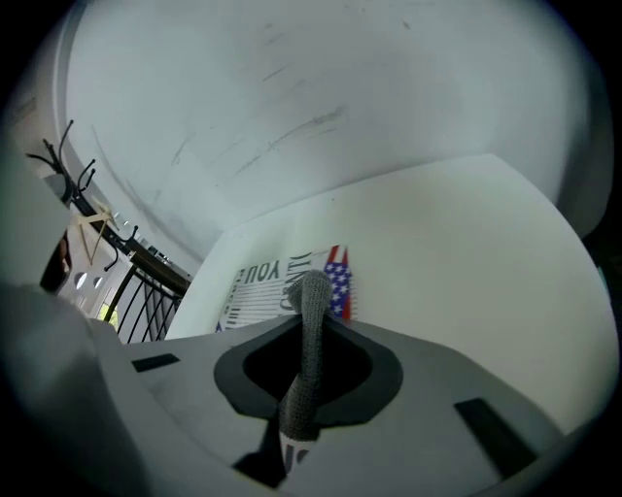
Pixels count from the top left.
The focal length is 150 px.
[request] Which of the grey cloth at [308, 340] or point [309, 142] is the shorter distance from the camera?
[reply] The grey cloth at [308, 340]
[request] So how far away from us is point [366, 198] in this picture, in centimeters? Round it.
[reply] Roughly 23 cm
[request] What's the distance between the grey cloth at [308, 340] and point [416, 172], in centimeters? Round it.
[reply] Roughly 30 cm
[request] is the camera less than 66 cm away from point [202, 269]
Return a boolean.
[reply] True
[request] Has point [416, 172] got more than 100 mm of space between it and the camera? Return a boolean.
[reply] True
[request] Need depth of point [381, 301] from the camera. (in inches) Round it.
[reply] Roughly 5 in
